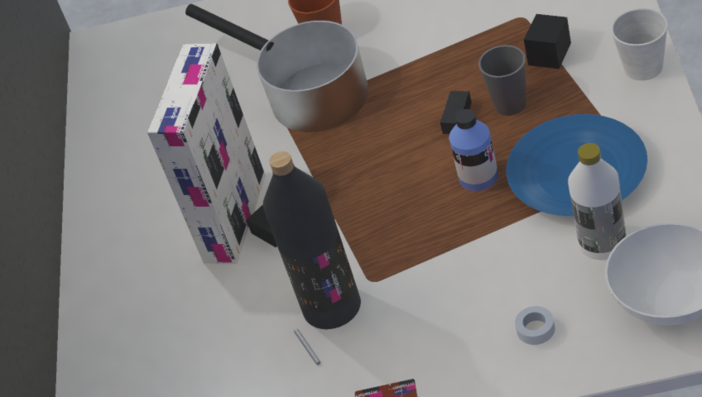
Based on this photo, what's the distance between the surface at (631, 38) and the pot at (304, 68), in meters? 0.55 m
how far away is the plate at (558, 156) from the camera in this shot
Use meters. 2.41 m
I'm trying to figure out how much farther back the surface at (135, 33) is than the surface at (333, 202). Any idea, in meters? 0.40 m
